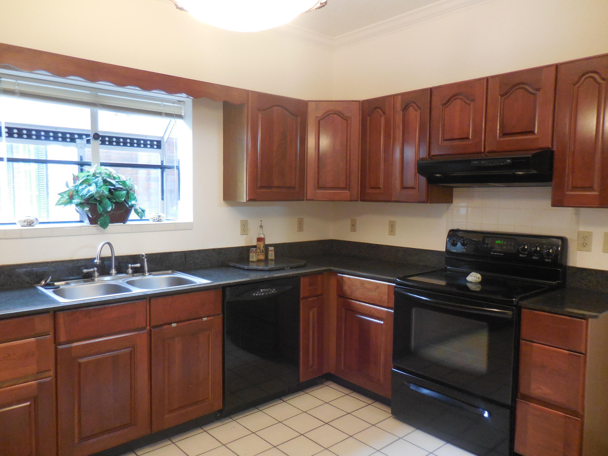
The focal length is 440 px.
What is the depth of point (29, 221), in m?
2.651
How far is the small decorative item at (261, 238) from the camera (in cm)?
339.8
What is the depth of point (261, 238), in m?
3.365
